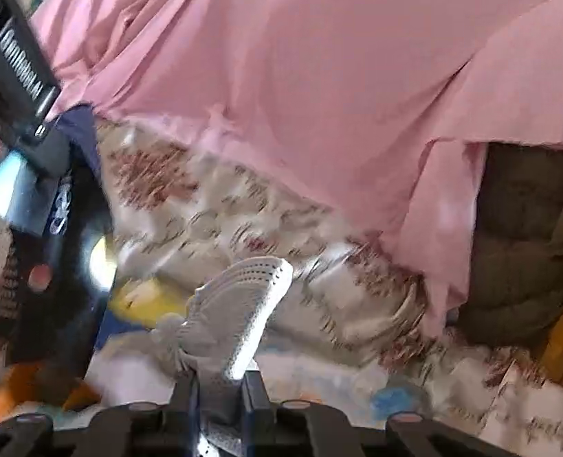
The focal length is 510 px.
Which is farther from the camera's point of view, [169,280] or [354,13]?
[354,13]

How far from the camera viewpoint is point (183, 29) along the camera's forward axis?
1.08 meters

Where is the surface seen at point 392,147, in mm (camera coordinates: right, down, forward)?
(239, -173, 1069)

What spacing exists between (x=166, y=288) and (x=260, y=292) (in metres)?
0.45

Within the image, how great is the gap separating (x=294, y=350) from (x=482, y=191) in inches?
18.55

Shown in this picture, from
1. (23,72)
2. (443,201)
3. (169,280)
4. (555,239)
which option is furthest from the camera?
(443,201)

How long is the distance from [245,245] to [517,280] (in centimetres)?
41.4

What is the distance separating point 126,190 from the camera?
2.293ft

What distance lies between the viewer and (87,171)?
217mm

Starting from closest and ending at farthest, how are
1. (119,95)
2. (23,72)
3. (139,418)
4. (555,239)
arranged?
(139,418), (23,72), (555,239), (119,95)

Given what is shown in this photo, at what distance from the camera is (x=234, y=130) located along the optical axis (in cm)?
92.5

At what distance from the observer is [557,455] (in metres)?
0.39

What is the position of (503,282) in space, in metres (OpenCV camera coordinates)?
(0.344, 0.077, 0.730)

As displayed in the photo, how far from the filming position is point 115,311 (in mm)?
508

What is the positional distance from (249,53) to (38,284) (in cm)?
92.0

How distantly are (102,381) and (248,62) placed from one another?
0.89 m

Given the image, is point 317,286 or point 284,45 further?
point 284,45

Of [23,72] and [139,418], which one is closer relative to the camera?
[139,418]

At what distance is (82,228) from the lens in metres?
0.23

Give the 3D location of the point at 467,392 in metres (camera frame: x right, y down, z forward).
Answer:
(0.226, 0.191, 0.560)

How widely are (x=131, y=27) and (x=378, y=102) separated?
0.58 m

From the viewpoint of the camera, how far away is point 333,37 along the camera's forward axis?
108.7 centimetres

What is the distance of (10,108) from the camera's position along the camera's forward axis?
13.4 cm
